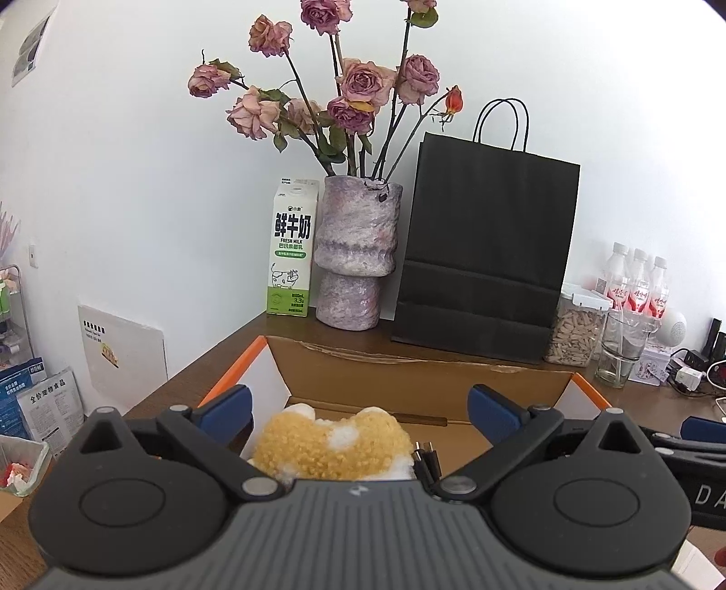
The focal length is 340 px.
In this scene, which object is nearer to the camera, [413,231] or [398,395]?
[398,395]

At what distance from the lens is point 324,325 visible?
56.6 centimetres

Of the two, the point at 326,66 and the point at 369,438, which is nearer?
the point at 369,438

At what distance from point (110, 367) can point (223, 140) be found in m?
0.80

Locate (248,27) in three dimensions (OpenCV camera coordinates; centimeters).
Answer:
(-24.5, -60.2, 52.7)

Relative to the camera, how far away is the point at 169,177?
25.90 inches

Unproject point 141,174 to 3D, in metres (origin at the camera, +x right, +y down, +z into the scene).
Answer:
(-0.543, -0.322, 0.669)

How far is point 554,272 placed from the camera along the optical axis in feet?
1.50

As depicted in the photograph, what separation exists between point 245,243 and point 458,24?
2.039ft

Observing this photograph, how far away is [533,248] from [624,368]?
0.856 ft

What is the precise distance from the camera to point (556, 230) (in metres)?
0.44

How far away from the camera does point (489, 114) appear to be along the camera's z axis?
0.50 meters

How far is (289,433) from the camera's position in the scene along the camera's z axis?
0.650 ft

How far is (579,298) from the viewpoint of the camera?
45.8 centimetres

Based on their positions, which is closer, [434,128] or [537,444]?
[537,444]

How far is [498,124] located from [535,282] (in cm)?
28.3

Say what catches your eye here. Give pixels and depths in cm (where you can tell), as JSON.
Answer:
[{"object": "cable", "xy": [427, 459]}, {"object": "cardboard box", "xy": [409, 370], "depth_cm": 31.7}]

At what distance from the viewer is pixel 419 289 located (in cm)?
50.8
